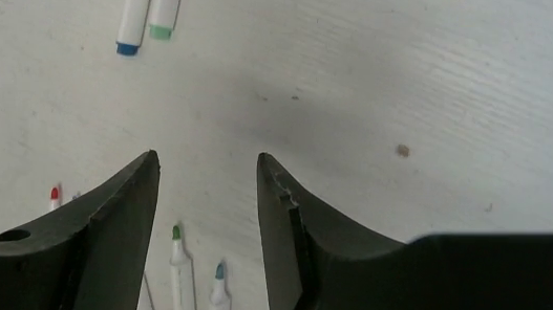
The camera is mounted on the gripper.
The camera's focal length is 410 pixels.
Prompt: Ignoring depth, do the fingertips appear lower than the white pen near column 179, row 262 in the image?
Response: no

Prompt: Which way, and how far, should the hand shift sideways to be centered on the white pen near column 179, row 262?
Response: 18 millimeters left

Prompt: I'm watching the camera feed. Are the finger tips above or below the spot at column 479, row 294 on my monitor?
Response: above

